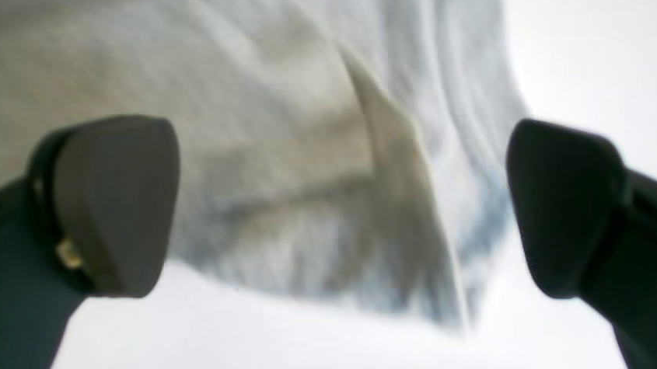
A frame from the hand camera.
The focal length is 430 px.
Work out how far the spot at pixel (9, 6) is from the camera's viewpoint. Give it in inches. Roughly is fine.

8

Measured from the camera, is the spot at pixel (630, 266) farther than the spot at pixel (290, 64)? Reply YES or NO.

NO.

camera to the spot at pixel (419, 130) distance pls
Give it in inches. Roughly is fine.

7

